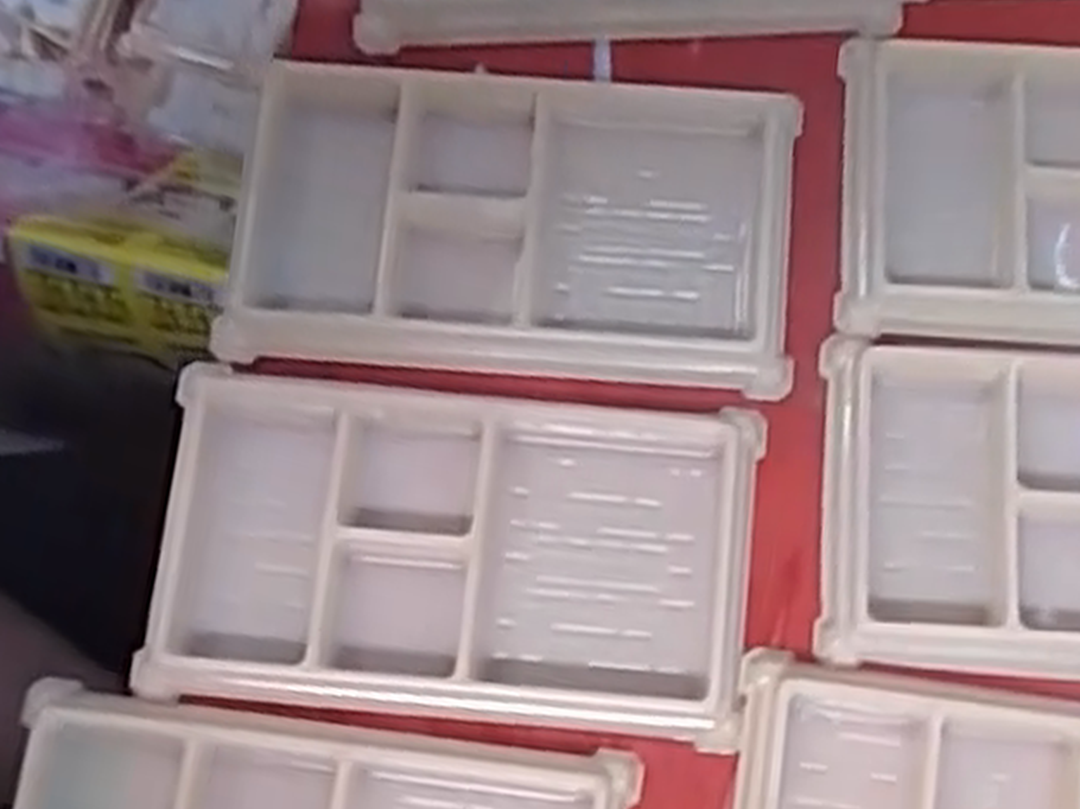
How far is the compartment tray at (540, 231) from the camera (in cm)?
33.7
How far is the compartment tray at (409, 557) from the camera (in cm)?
32.0
